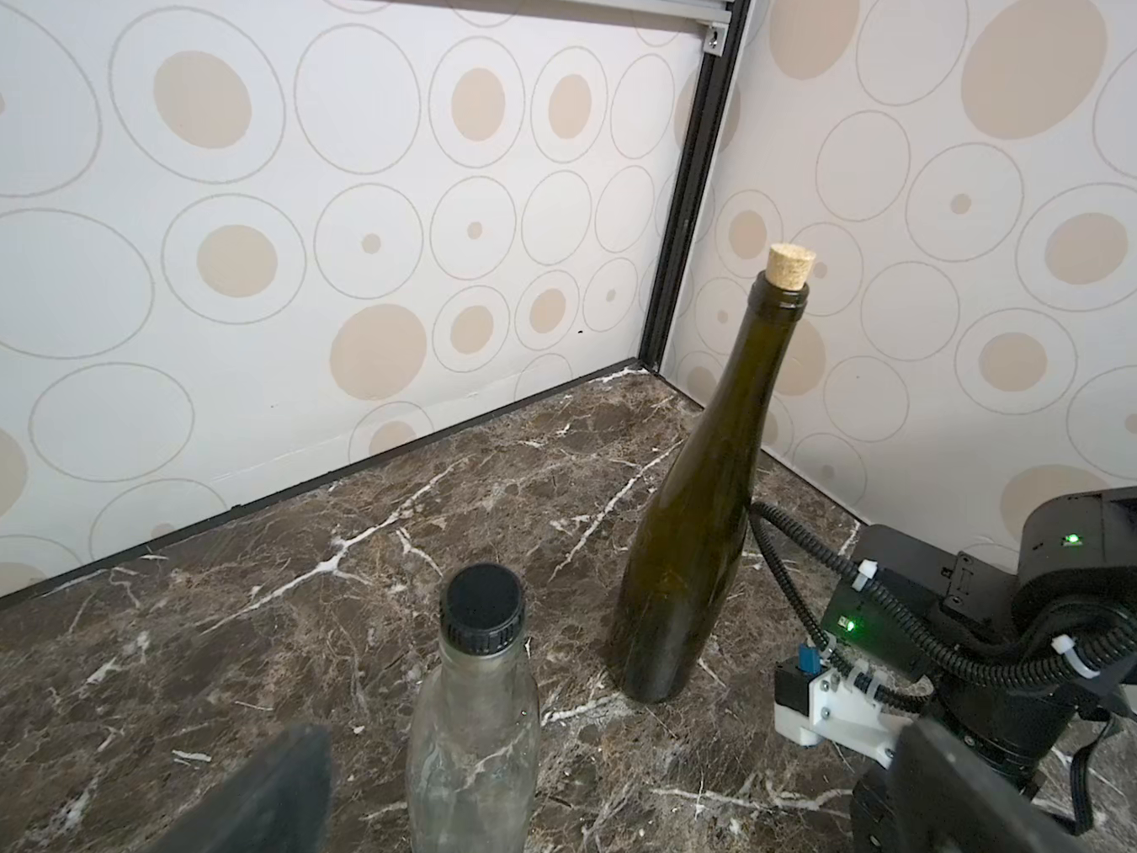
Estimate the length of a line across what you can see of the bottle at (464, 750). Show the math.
Real size ≈ 5.3 cm
Edge pixels: (409, 746), (537, 757)
Size in the image = √((537 − 409)² + (757 − 746)²) = 128 px
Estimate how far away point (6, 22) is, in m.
0.32
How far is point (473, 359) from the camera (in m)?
0.69
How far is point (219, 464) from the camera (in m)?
0.54
